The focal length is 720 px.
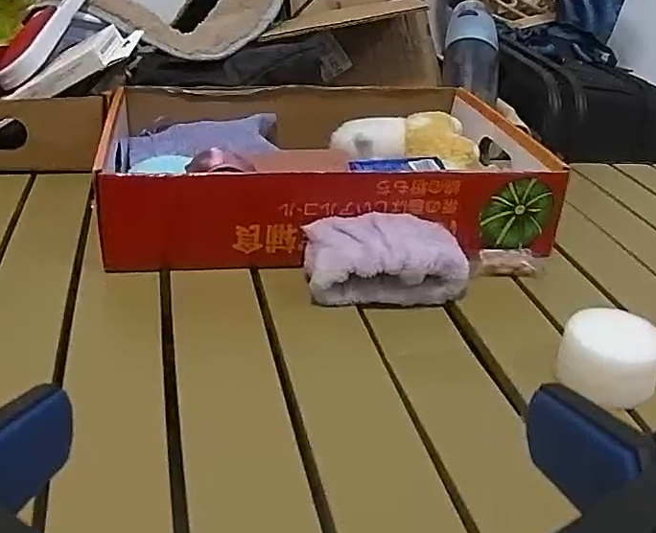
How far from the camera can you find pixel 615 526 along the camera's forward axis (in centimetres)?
7.2

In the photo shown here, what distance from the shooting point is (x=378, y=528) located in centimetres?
28.7

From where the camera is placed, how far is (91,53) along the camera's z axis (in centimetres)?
58.3

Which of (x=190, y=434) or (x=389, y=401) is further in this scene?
(x=389, y=401)

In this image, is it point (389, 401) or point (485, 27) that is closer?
point (389, 401)

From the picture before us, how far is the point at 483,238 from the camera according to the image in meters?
0.507

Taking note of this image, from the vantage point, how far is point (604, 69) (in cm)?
101.5

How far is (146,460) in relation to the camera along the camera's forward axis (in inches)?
12.27

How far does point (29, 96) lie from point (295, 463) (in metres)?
0.446

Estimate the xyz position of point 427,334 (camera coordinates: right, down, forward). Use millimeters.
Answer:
(60, 41, 429)

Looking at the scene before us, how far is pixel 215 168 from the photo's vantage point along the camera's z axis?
461 mm

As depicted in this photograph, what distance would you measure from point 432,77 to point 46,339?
61.5 cm

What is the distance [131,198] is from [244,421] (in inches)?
6.85

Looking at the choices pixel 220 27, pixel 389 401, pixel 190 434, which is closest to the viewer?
pixel 190 434

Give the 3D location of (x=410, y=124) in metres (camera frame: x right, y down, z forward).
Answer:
(0.074, -0.126, 0.629)

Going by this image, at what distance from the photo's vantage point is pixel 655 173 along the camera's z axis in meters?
0.727

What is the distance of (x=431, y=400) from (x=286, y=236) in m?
0.159

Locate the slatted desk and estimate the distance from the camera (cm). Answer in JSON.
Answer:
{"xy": [211, 343], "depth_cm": 40.1}
